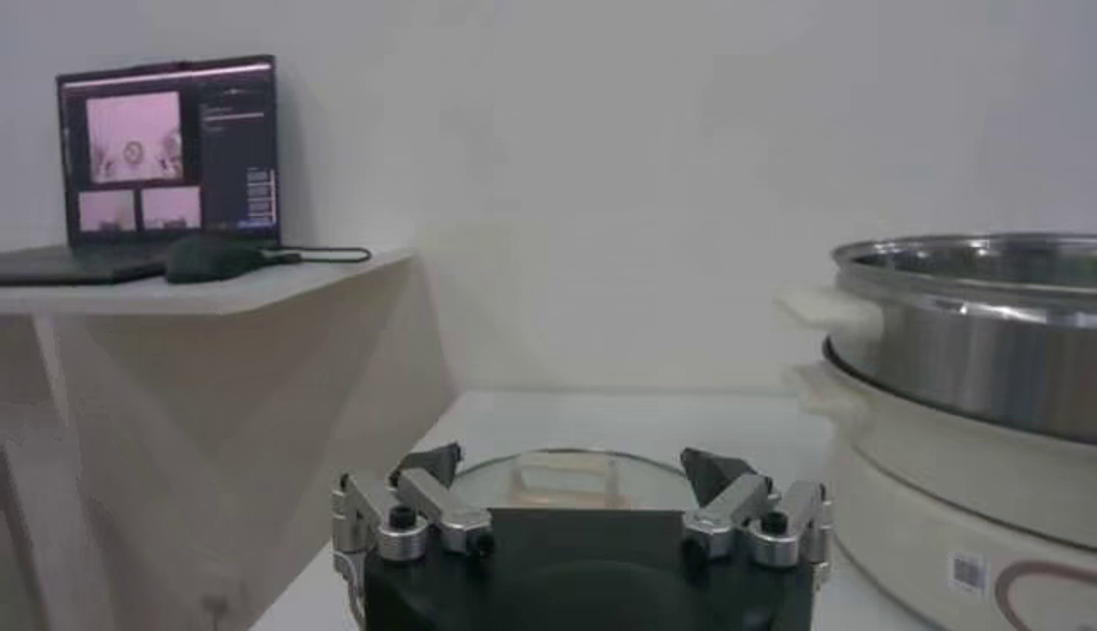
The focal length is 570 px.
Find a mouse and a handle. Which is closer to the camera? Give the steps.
Mouse: pixel (208, 259), depth: about 53.7 cm
Handle: pixel (825, 307), depth: about 36.4 cm
Comparison: 36.4 < 53.7
Closer: handle
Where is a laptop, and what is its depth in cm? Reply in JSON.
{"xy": [168, 148], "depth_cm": 79.0}
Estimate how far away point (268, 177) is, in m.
0.763
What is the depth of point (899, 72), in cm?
63.2
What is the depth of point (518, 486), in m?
0.460
